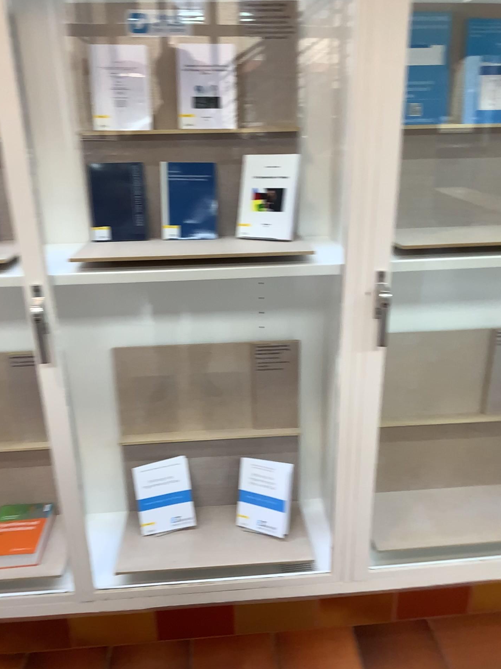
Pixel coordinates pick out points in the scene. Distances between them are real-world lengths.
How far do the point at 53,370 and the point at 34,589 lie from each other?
75cm

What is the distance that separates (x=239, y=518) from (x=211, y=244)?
92 cm

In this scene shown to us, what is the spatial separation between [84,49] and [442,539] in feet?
5.91

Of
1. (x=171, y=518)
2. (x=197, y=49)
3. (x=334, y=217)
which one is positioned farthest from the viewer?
(x=171, y=518)

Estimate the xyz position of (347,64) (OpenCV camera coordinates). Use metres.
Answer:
(0.23, -0.63, 1.29)

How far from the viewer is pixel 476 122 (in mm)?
1595

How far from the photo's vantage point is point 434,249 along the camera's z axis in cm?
154

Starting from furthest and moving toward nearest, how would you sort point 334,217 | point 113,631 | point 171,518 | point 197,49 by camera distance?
point 171,518
point 113,631
point 197,49
point 334,217

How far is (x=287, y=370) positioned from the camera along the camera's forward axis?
1835 millimetres

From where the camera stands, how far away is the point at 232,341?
1.80 meters

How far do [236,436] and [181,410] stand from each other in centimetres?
21

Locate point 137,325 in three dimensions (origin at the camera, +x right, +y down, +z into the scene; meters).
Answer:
(-0.36, -0.03, 1.77)

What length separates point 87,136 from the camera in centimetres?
152

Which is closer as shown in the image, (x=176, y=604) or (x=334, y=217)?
(x=334, y=217)

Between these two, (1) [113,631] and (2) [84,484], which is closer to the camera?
(1) [113,631]

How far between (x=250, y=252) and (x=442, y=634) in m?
1.31

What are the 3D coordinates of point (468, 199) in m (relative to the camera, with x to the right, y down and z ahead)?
(0.66, -0.41, 1.67)

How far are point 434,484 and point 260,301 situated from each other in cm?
93

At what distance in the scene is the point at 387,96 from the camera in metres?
1.41

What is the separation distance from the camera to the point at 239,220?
61.6 inches

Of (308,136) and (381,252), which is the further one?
(308,136)

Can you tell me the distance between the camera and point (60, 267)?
1.40 metres

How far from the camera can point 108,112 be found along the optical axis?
1.50 m
